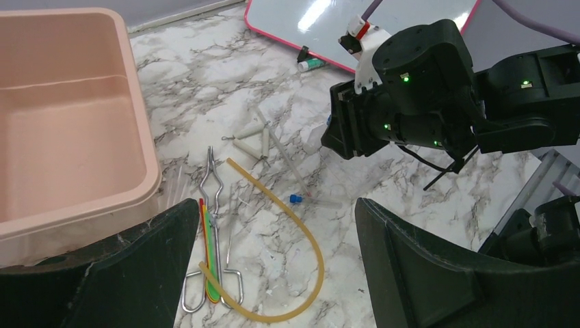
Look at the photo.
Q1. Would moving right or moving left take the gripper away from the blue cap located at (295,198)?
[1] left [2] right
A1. 1

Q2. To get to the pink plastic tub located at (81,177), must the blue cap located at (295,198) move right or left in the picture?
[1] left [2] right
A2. 1

